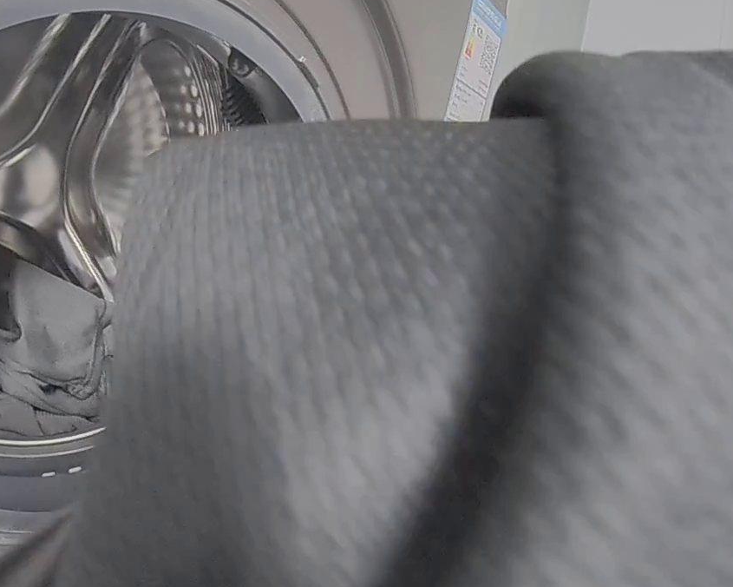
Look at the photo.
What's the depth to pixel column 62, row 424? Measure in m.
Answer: Roughly 0.31 metres
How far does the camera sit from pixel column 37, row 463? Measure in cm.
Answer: Roughly 25 centimetres
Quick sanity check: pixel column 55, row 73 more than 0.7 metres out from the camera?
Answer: No
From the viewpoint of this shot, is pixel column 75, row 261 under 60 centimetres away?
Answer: Yes
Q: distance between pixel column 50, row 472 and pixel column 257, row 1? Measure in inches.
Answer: Roughly 13 inches
